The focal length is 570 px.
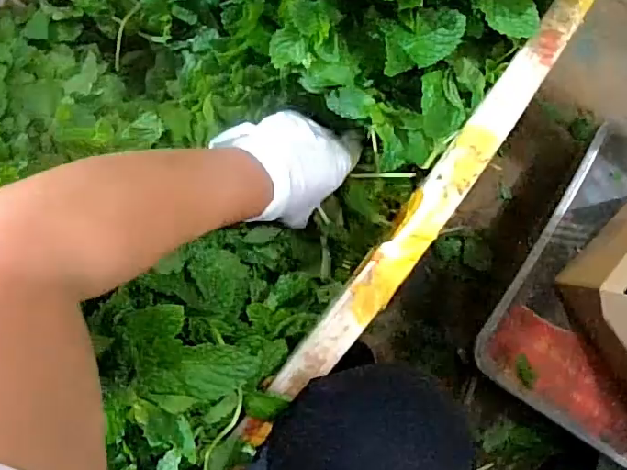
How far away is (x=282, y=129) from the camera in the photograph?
42.7 centimetres

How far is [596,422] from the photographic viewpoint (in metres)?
0.563

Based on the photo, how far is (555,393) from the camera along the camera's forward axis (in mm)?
565

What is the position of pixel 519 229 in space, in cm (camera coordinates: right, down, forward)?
(26.0, -0.6, 67.9)

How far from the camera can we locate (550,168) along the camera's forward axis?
0.675 m

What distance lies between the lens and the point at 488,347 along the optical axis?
1.897 ft

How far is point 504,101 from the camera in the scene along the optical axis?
1.104 feet

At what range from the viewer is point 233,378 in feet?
1.022

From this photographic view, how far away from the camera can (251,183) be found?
0.377m

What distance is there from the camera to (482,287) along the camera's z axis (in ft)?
2.199

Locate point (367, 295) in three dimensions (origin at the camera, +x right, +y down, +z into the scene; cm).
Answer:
(3.2, 3.6, 33.0)
